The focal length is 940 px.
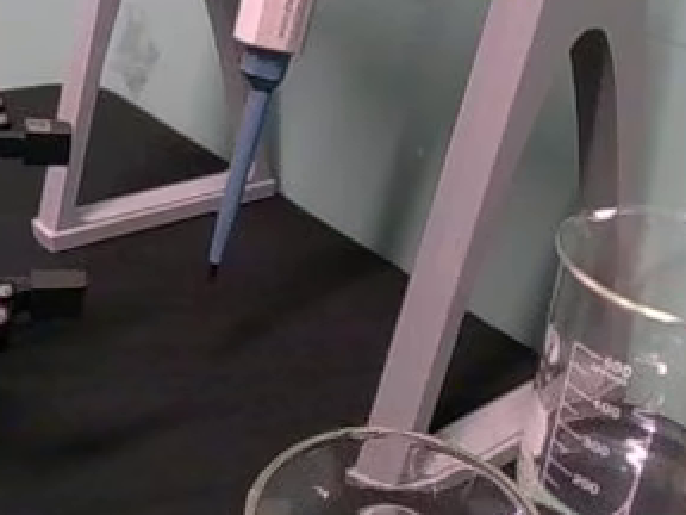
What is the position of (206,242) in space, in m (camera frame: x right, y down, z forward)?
(-0.084, -0.010, 0.577)

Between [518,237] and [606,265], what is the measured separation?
0.364 feet

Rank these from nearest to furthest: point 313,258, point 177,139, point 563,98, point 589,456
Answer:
point 589,456 < point 563,98 < point 313,258 < point 177,139

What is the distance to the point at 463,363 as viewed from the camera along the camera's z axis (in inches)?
18.97

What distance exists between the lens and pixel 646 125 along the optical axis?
414mm

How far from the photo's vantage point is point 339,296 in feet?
1.749

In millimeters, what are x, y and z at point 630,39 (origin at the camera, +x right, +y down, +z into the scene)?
(106, -80, 344)

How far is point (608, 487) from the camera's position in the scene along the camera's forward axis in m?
0.347

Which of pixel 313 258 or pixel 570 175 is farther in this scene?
pixel 313 258

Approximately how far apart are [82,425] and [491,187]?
213 mm

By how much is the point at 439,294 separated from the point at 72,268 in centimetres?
27.1

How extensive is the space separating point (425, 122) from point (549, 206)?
9.3cm

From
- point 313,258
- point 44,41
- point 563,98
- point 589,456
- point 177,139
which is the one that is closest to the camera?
point 589,456

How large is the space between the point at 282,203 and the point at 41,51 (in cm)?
41.8

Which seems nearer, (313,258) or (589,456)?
(589,456)

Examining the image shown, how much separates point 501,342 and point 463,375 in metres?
0.041

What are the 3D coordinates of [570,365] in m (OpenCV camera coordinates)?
(0.083, 0.039, 0.342)

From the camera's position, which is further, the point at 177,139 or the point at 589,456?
the point at 177,139

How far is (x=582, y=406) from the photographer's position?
1.120ft

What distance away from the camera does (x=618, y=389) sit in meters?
0.329

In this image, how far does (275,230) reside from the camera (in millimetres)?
601

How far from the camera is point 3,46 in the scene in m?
0.997

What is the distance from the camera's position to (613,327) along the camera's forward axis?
32.1cm
